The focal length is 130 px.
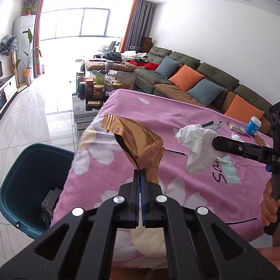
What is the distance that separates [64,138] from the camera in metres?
1.159

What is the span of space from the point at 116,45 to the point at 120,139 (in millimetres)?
3837

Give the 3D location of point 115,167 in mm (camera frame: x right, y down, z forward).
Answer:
(-37, 41, 194)

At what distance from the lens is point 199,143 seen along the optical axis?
0.150 m

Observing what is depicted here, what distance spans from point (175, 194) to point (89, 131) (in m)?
0.187

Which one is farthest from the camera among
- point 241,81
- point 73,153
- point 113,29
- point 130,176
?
point 113,29

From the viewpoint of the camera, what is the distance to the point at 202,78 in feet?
4.991

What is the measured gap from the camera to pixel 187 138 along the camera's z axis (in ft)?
0.512

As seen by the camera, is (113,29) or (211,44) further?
(113,29)

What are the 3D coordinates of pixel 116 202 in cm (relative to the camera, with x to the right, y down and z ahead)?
(-1.4, 3.8, 7.4)

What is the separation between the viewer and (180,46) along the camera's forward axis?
2.030 metres

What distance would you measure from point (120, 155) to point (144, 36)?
12.552 feet

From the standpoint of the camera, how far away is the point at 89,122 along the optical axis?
0.770m

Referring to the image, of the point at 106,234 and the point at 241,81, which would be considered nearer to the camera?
the point at 106,234

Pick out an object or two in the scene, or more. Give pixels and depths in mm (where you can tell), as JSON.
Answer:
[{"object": "dark teal trash bin", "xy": [27, 170], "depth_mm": 215}, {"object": "sofa", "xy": [218, 76], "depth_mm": 1408}, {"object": "crumpled golden-brown snack wrapper", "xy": [137, 140], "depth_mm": 109}, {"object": "pink floral table cloth", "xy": [180, 120], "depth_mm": 335}, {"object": "blue cup", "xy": [253, 126]}]

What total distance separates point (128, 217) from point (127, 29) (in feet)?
12.241

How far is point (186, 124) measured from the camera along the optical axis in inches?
12.87

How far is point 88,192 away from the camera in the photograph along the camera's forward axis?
15.4 centimetres
